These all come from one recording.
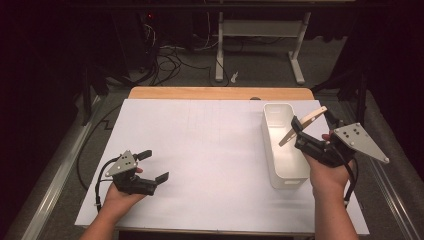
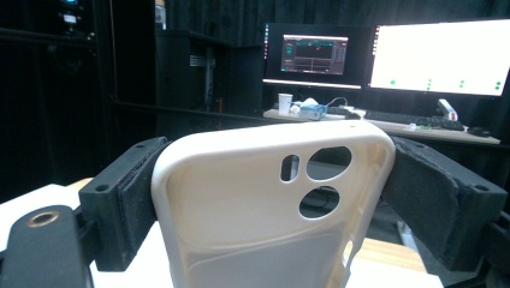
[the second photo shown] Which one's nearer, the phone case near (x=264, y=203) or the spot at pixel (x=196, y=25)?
The phone case near (x=264, y=203)
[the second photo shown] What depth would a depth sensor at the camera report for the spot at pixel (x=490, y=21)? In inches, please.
46.3 in
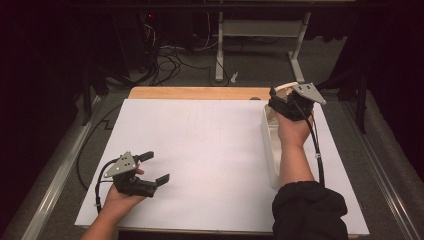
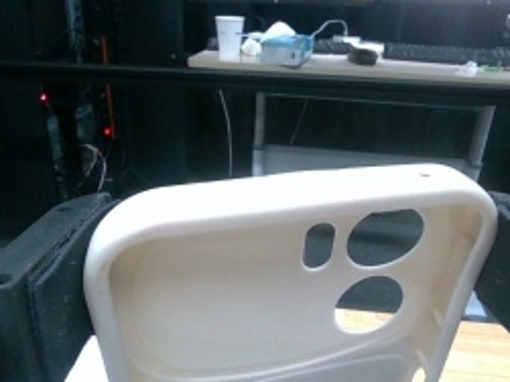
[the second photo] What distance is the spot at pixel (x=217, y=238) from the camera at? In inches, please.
3.5 in
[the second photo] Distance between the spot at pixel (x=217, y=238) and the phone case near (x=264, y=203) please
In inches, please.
0.8 in
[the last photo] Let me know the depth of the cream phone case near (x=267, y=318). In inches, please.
3.5 in
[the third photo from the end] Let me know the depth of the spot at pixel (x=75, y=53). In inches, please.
52.5 in
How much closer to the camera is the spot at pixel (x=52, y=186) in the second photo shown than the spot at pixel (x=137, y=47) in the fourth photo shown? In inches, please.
43.3 in
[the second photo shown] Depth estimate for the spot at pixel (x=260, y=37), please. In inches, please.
82.4 in
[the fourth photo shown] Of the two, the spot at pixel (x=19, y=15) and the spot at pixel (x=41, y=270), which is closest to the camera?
The spot at pixel (x=41, y=270)
